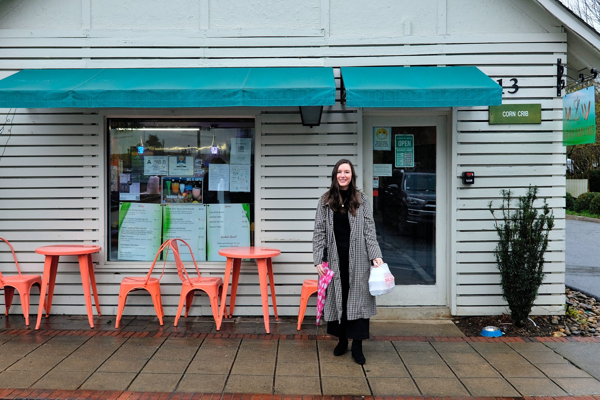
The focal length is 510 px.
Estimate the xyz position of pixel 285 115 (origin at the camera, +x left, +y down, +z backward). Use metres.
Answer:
(0.19, -1.08, -6.62)

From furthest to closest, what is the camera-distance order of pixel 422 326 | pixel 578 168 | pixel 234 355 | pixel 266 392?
pixel 578 168 → pixel 422 326 → pixel 234 355 → pixel 266 392

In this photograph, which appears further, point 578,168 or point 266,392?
point 578,168

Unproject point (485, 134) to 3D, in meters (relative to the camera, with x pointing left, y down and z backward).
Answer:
(-2.35, -0.83, -6.51)

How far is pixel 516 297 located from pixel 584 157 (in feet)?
87.8

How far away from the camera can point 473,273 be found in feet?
21.5

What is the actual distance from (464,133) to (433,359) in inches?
114

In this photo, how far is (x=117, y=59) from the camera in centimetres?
661

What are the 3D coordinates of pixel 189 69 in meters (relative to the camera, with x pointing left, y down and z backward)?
(1.38, -1.63, -6.42)

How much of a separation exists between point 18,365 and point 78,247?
1.77 metres

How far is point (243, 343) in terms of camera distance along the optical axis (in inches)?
220

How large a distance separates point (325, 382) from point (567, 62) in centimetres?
542

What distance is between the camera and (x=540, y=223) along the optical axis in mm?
6085

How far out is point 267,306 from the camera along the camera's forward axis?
5.98 metres

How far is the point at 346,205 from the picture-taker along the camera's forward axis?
16.5ft

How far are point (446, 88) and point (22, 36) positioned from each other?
210 inches

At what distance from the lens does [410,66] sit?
6466mm

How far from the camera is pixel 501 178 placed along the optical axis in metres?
6.52

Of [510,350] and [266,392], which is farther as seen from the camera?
[510,350]

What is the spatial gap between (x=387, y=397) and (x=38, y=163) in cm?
522

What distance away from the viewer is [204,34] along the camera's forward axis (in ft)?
21.5

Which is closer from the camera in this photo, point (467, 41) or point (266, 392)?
point (266, 392)

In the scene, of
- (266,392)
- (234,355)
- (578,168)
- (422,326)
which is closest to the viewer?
(266,392)
